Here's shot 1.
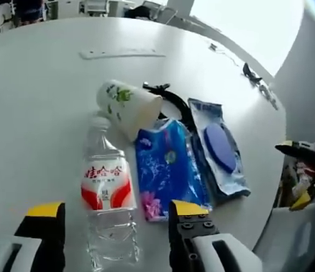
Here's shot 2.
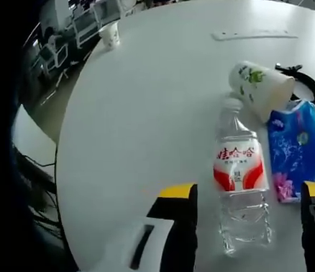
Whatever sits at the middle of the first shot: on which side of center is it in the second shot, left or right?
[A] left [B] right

B

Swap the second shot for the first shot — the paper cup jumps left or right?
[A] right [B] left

B

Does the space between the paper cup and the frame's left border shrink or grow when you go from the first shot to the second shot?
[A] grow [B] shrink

A

